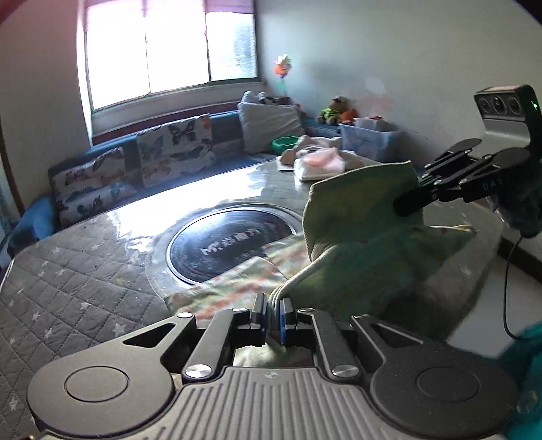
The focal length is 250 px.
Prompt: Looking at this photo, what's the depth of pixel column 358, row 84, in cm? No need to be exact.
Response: about 178cm

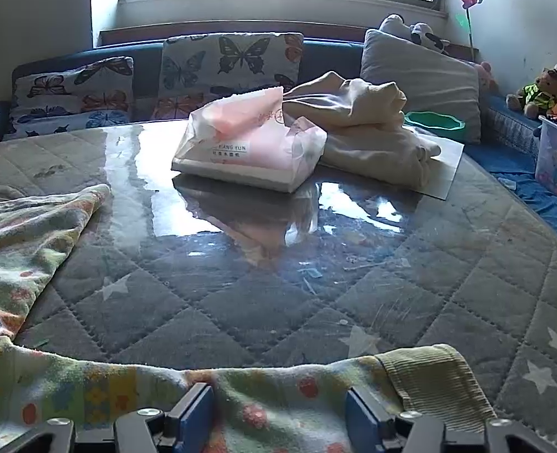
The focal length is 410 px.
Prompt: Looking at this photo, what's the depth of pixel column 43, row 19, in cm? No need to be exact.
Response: about 165cm

